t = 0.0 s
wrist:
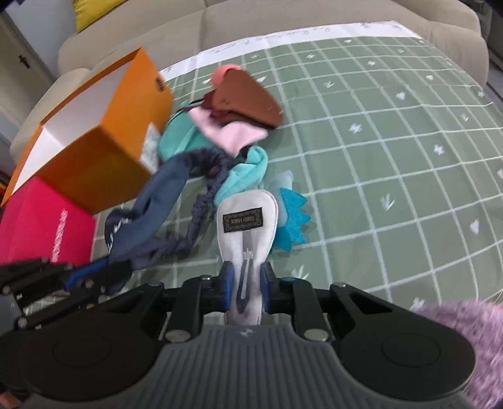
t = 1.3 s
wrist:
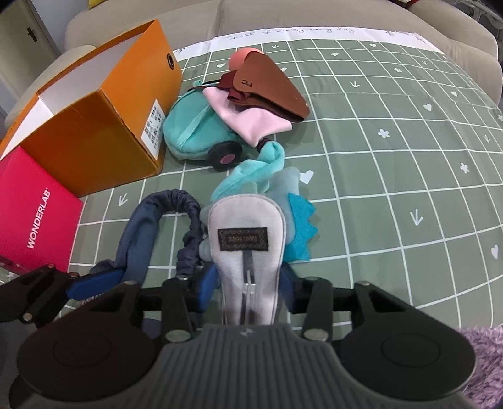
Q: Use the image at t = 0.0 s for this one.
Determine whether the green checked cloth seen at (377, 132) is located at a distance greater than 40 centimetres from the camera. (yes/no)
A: no
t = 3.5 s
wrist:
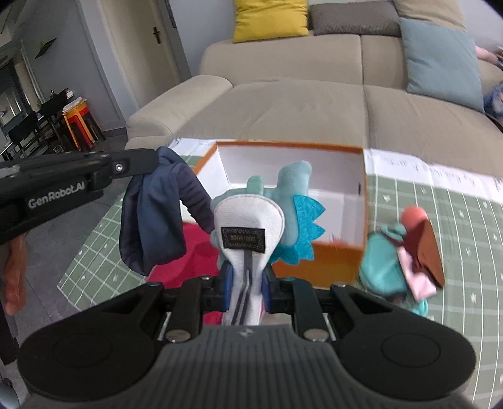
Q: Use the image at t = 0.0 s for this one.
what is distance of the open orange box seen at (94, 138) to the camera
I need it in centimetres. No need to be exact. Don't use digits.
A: nineteen centimetres
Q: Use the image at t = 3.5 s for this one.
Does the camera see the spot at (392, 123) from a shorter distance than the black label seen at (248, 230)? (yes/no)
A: no
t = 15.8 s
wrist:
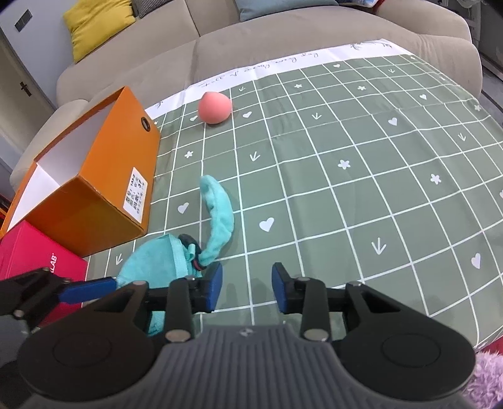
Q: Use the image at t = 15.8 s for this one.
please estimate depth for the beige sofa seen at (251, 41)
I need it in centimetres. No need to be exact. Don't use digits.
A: fifty-five centimetres
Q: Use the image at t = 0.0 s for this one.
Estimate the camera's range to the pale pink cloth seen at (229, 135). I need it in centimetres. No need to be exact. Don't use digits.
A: twenty-three centimetres
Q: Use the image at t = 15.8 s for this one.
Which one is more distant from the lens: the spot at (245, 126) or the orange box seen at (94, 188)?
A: the spot at (245, 126)
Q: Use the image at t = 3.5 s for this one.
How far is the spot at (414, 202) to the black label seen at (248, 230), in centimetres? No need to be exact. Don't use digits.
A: forty-four centimetres
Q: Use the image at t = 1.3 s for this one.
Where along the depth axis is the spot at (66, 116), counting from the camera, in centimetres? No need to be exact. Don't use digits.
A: fourteen centimetres
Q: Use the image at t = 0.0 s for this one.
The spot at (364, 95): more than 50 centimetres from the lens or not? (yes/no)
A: no
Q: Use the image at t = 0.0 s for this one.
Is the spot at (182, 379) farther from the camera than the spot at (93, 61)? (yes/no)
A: no
